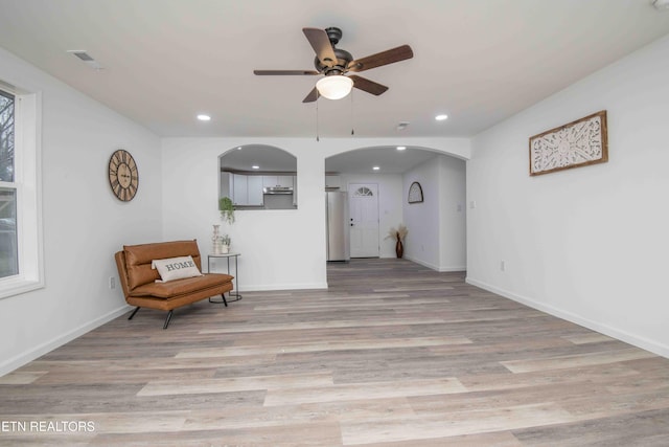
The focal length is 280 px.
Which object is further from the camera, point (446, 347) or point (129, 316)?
point (129, 316)

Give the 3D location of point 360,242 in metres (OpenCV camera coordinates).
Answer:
(0.74, 0.54, 8.25)

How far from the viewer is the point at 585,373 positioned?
200 cm

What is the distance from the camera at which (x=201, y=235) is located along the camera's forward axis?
4375mm

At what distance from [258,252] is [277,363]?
2512mm

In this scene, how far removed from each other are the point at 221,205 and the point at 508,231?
4.11 metres

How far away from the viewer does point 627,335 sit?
2438mm

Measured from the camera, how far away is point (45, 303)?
244 cm

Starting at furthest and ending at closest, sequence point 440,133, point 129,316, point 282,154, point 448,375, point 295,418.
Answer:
point 282,154
point 440,133
point 129,316
point 448,375
point 295,418

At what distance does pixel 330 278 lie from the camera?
545 centimetres

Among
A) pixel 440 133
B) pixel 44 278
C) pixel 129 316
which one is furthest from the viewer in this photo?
pixel 440 133

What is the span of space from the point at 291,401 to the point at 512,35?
9.36 feet

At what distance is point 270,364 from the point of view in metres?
2.19

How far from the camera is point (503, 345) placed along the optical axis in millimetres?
2449

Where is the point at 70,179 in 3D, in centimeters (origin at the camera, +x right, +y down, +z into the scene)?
(-253, -42, 273)

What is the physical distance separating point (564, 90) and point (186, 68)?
12.1 ft

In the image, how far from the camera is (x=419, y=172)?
7145 mm

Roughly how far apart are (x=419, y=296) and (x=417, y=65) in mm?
2953

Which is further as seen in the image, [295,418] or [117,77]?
[117,77]

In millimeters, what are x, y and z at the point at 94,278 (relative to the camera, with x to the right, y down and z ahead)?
(-2540, 587, 3018)

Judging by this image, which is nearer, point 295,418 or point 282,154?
point 295,418

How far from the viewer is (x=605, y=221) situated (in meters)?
2.61

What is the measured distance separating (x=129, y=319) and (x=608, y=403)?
4206mm
